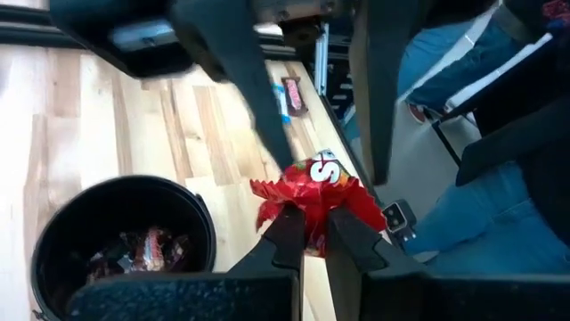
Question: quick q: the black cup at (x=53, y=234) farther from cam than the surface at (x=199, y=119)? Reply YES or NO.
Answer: NO

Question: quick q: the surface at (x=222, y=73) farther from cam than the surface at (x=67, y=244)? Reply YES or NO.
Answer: NO

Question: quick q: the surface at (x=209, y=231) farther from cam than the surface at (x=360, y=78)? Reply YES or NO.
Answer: YES

